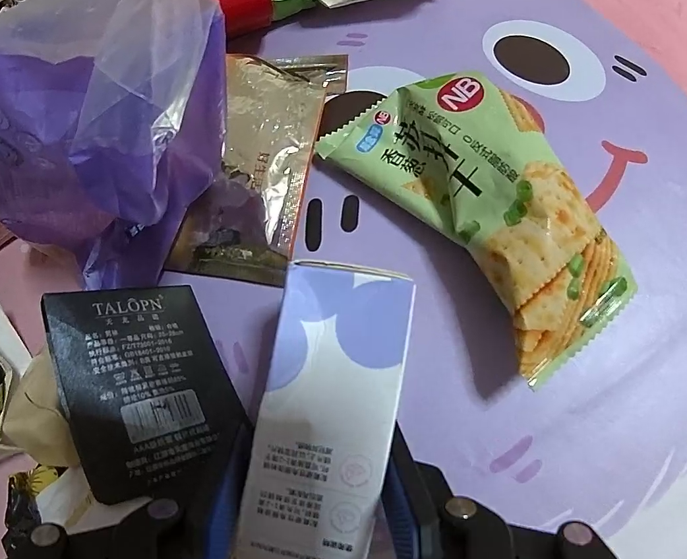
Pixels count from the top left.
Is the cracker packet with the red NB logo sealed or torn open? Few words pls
sealed shut
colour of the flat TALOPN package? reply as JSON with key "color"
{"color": "black"}
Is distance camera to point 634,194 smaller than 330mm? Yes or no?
yes
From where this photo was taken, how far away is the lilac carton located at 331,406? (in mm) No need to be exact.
97mm
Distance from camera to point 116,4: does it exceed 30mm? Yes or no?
yes
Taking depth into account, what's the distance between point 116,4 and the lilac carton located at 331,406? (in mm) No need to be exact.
110mm
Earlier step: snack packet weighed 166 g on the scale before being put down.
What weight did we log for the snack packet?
The snack packet was logged at 166 g.
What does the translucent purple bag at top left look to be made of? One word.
Plastic
